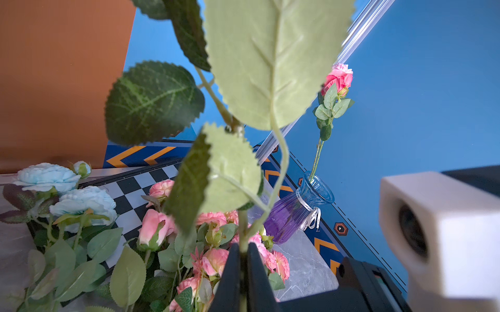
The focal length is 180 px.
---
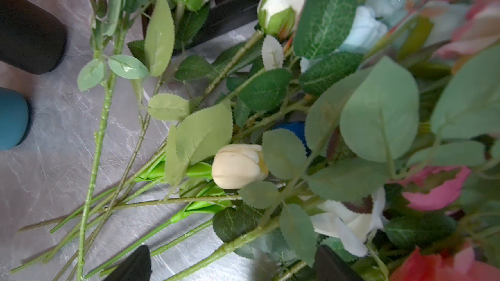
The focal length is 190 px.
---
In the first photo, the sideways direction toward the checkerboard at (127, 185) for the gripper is left.
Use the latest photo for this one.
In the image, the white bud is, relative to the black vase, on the right.
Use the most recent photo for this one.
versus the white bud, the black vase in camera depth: farther
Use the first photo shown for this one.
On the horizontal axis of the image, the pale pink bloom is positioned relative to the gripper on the left.
